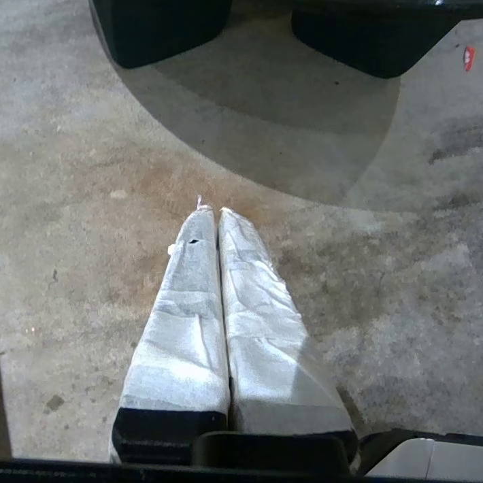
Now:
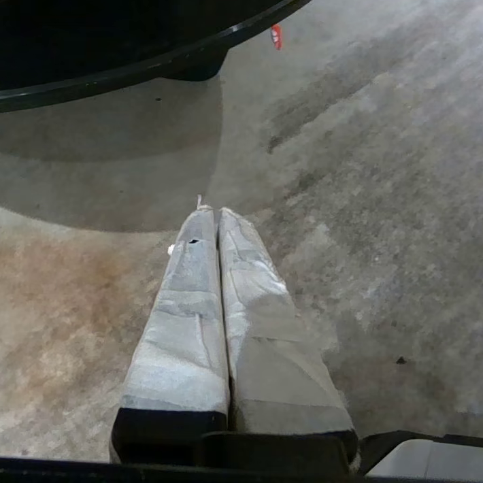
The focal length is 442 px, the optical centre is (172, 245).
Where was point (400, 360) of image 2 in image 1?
out of view
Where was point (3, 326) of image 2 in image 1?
[145, 232]
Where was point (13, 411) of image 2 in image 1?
[134, 307]
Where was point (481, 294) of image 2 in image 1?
out of view
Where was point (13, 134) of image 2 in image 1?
[197, 73]
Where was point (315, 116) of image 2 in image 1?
out of view
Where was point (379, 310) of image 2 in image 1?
out of view
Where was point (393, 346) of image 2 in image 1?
out of view
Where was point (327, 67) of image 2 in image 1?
out of view
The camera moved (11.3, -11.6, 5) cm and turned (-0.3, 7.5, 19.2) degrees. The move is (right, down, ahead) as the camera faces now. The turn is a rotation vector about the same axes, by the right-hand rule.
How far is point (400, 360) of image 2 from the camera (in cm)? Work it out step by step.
In image 1: out of view, so can't triangulate
Estimated depth ≈ 67.5 cm
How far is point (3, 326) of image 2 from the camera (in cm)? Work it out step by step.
In image 1: (145, 232)
Lens distortion: small
Without the rotation = (145, 232) rotated by (0.3, -7.5, -19.2) degrees = (84, 249)
Disparity in x = 84 - 3 = 81 px
Pixels from centre = 84 - 172 = -88 px
Depth = (focal length * move right - pixels from centre * move ahead) / disparity = (442 * 11.3 - (-88) * 5) / 81 = (4994.6 - (-440)) / 81 = 5434.6 / 81 = 67.1 cm
